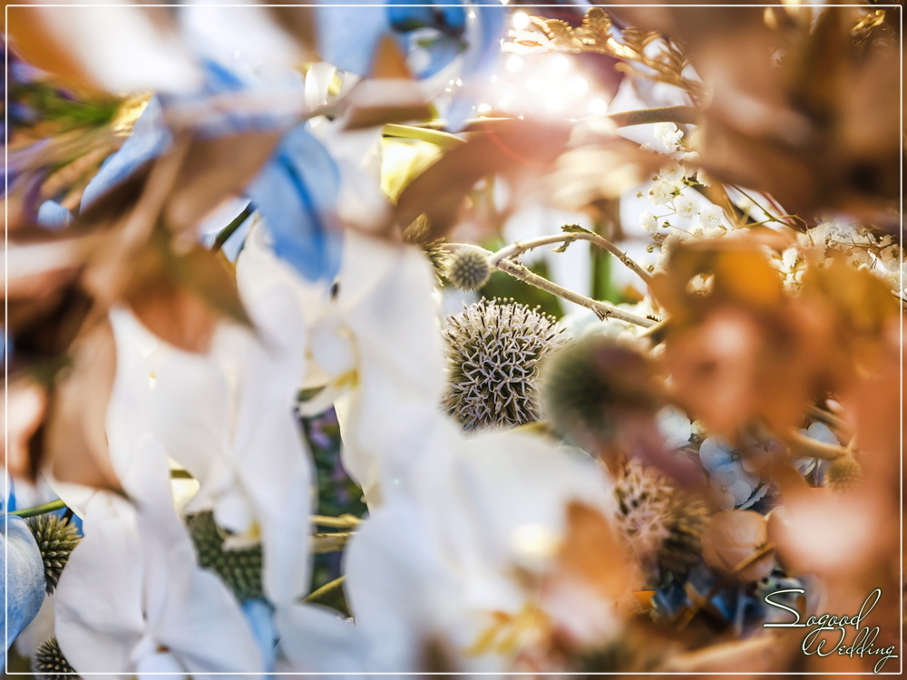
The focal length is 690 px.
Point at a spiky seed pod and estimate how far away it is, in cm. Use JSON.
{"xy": [497, 363], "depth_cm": 18.4}
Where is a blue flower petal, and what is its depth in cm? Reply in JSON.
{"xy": [301, 205], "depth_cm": 18.3}
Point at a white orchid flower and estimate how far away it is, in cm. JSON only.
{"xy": [248, 424], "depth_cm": 18.5}
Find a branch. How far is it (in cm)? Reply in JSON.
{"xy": [568, 240], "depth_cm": 18.3}
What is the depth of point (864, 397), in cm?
15.0
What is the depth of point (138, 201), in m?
0.190
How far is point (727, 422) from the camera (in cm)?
15.8
